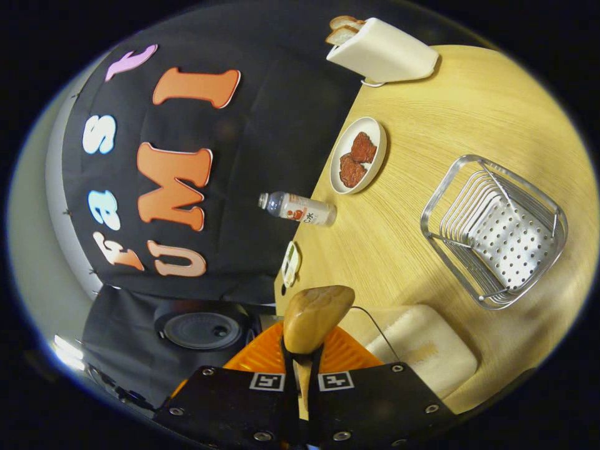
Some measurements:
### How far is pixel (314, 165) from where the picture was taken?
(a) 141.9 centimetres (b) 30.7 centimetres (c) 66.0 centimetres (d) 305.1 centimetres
(c) 66.0 centimetres

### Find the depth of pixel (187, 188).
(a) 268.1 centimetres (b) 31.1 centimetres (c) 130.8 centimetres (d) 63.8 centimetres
(d) 63.8 centimetres

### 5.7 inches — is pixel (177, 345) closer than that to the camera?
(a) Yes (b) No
(b) No

